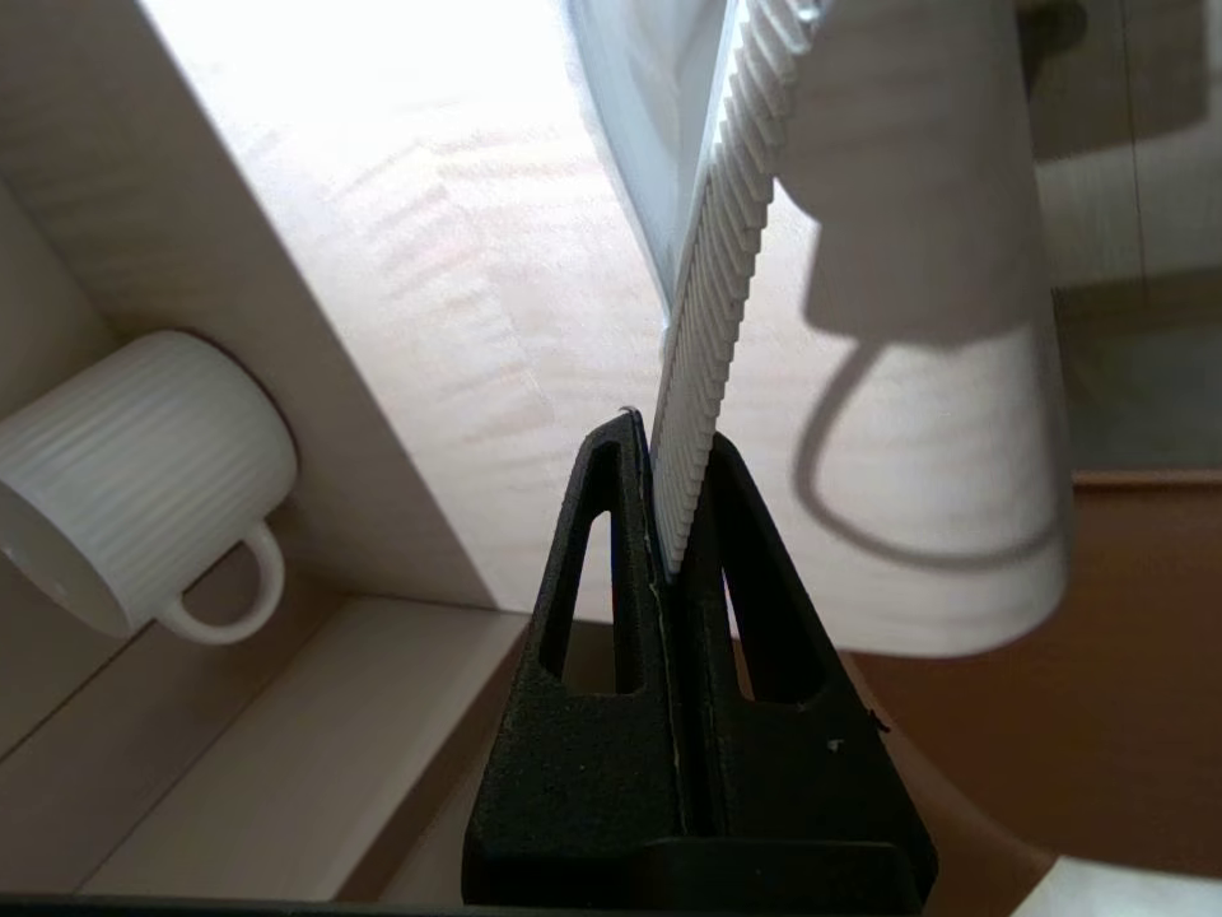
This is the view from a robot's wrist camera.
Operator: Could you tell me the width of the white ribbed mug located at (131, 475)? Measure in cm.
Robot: 11.9 centimeters
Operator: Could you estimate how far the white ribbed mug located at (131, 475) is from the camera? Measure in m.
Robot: 0.300 meters
